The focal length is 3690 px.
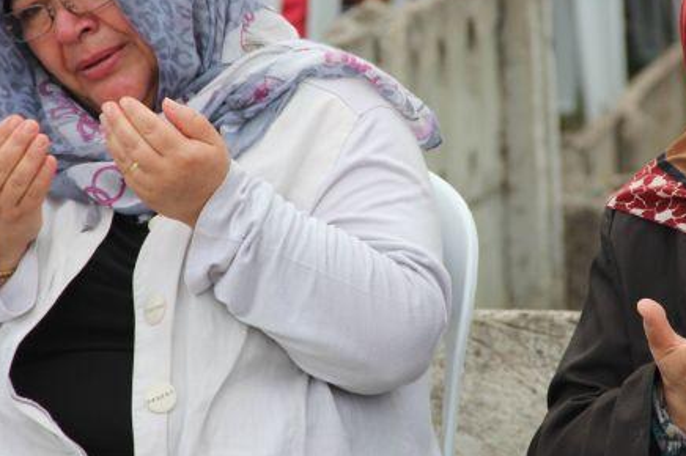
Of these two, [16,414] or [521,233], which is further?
[521,233]

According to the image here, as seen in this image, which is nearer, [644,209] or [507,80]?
[644,209]

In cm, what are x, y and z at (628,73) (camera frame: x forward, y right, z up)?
(1860, 144, 78)

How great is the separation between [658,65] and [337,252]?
38.4 feet

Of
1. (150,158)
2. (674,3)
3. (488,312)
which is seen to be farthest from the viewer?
(674,3)

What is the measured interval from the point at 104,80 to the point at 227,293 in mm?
746

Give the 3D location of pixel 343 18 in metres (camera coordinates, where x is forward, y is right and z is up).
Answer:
(10.25, 0.00, 0.58)

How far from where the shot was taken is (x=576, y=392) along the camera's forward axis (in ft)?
17.8

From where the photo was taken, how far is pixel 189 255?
17.7ft

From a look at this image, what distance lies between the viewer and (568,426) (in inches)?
209

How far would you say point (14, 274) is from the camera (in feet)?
18.7

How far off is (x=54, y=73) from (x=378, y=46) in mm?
4007

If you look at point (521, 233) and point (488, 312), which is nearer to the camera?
point (488, 312)

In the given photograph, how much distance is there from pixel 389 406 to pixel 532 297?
708 cm

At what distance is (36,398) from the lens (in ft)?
18.9

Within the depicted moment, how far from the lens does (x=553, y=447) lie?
534cm

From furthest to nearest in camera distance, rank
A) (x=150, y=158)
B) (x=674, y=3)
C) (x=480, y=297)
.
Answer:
(x=674, y=3) > (x=480, y=297) > (x=150, y=158)

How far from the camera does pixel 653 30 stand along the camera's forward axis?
19140 millimetres

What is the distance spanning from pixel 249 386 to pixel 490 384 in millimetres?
1375

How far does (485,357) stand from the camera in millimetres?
6797

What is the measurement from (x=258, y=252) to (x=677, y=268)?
2.03ft

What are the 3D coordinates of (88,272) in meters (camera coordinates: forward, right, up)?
(5.78, -0.40, -0.07)

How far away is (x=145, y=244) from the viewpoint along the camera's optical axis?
5.66 m
